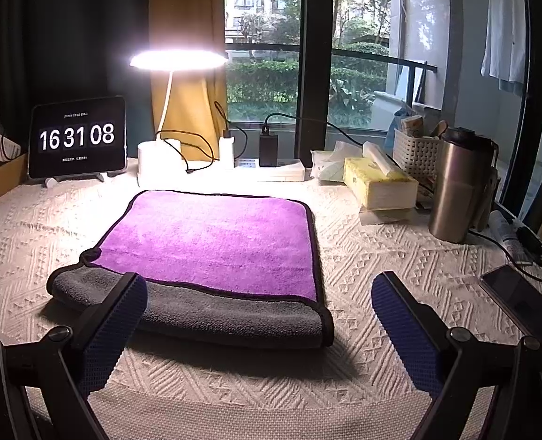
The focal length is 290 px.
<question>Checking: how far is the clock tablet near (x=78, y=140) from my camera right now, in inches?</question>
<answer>20.8 inches</answer>
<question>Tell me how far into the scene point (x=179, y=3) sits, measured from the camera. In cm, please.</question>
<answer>43.3 centimeters</answer>
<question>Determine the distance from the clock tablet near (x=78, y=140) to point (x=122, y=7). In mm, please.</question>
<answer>317 millimeters</answer>
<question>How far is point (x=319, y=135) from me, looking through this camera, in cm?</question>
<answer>71.6 centimeters</answer>
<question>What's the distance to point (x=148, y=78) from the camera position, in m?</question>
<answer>0.546 meters</answer>
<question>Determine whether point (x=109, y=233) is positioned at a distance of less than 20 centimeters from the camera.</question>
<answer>nope</answer>
